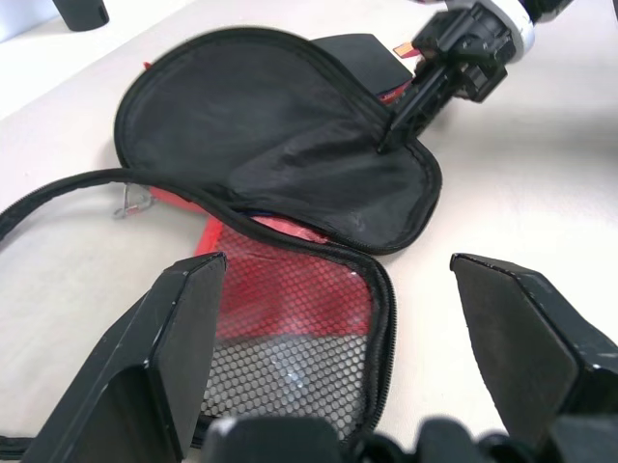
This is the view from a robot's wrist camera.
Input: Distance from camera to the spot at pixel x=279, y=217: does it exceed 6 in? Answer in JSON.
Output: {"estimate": true}
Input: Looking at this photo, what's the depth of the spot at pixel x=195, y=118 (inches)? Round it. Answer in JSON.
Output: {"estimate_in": 11}
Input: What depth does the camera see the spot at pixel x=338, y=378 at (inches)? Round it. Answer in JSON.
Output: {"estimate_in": 7}
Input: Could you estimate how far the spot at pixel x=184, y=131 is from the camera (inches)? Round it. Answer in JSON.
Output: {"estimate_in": 11}
